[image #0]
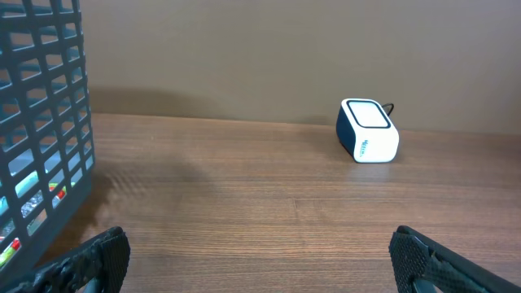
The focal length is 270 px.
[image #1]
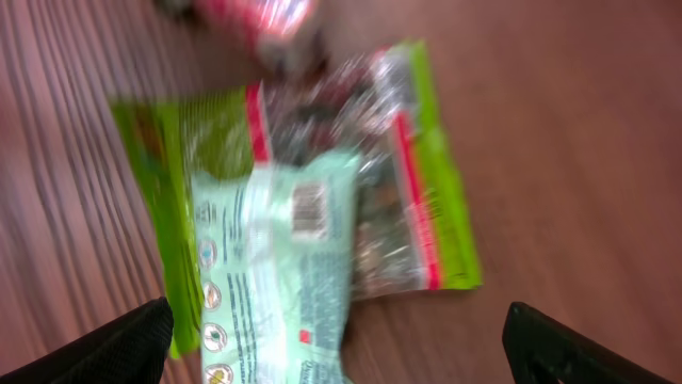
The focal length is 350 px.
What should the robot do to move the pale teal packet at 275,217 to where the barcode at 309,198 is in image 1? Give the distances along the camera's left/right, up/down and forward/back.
right: 1.5 centimeters, up: 0.8 centimeters, forward: 0.1 centimeters
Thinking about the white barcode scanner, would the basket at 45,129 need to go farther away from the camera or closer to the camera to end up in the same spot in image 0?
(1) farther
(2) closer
(1) farther
